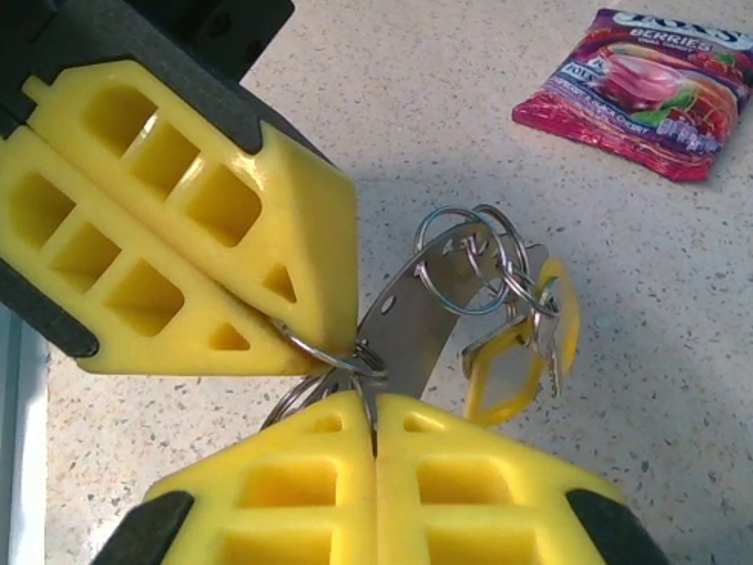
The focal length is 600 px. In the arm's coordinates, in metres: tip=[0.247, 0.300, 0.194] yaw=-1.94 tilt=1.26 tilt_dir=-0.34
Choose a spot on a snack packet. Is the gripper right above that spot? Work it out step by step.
Snack packet: at (651, 89)
Spot straight below the gripper: below the picture
Offset right in the picture ≈ 0.168 m
Offset up in the picture ≈ 0.286 m
Picture right, in the arm's axes = (cos(yaw), sin(yaw)) = (cos(-1.94), sin(-1.94)) = (-0.361, -0.933)
Picture up, in the arm's axes = (-sin(yaw), cos(yaw)) = (0.933, -0.361)
Move = offset right × picture right + offset up × picture up = 0.168 × (-0.361, -0.933) + 0.286 × (0.933, -0.361) = (0.206, -0.260) m
Goal = tip + move = (0.247, 0.300) + (0.206, -0.260) = (0.453, 0.040) m
Distance to move = √(0.206² + (-0.260)²) = 0.332 m
Lined up (within 0.02 m)? 0.332 ≥ 0.02, so no
